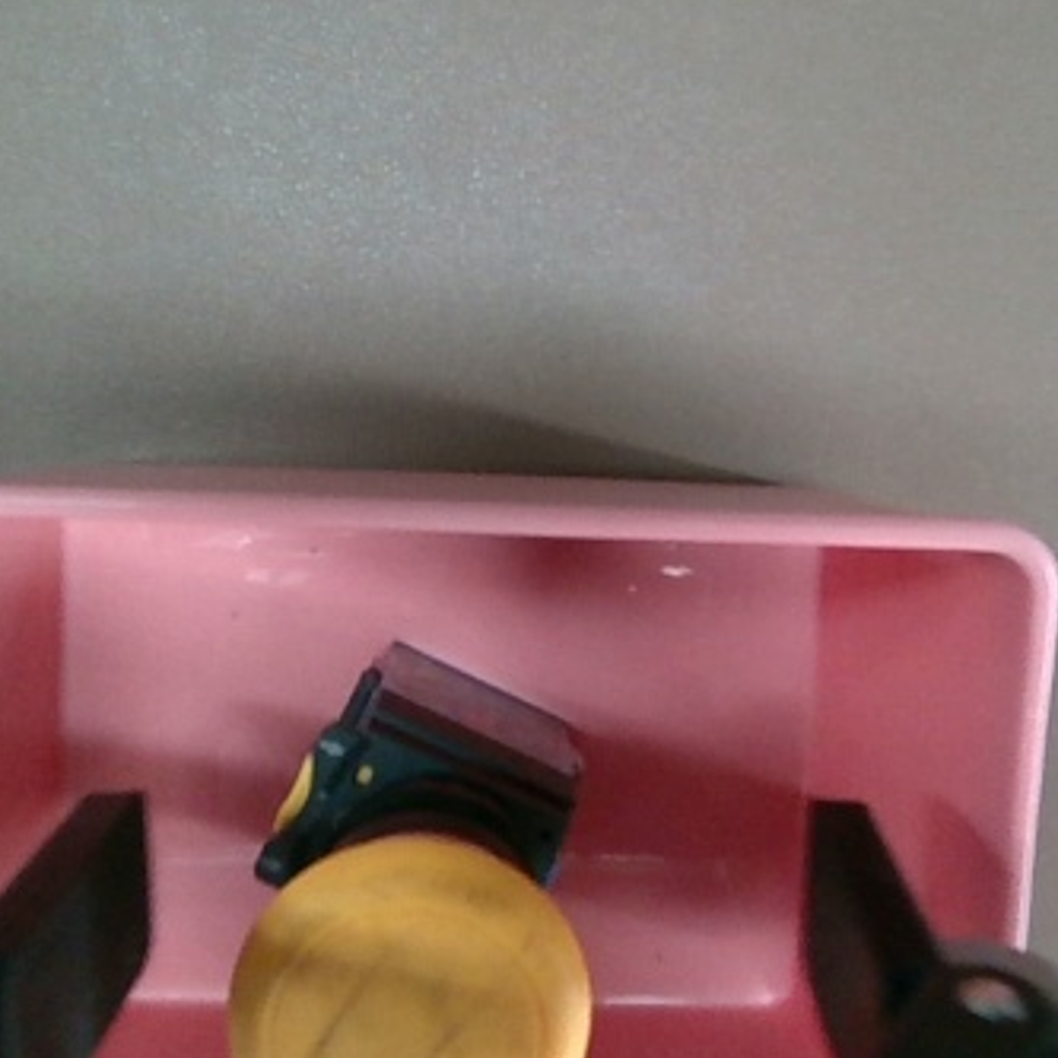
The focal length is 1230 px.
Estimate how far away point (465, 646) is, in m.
0.209
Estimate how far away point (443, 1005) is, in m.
0.130
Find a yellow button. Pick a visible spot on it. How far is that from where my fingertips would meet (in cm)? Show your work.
Where the fingertips would meet: at (489, 840), depth ≈ 16.4 cm
Yellow button: at (411, 989), depth ≈ 13.0 cm
Forward = object depth - fingertip depth = 13.0 - 16.4 = -3.4 cm
Right of the fingertips ≈ -0.6 cm
Down from the fingertips ≈ 0.4 cm
Total distance = sqrt(forward^2 + right^2 + down^2) = sqrt((-3.4)^2 + (-0.6)^2 + 0.4^2) = 3.5 cm
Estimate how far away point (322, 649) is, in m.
0.207
